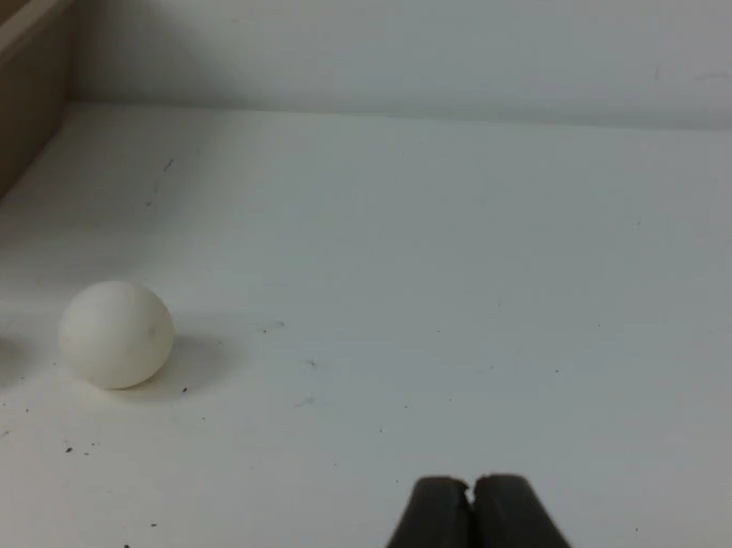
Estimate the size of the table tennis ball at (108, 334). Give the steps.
True span ~ 3.9 cm
Opposite edges: (59, 334), (173, 334)
Apparent span = 173 - 59 = 114 px
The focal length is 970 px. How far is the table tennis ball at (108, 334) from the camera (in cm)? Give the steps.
Depth = focal length * true span / apparent span = 970 * 3.9 / 114 = 33.2 cm
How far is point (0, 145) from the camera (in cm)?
45.5
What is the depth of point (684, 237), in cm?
47.7
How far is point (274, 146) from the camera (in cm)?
54.0
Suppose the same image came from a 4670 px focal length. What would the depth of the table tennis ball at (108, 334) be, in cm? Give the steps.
Depth = focal length * true span / apparent span = 4670 * 3.9 / 114 = 159.8 cm
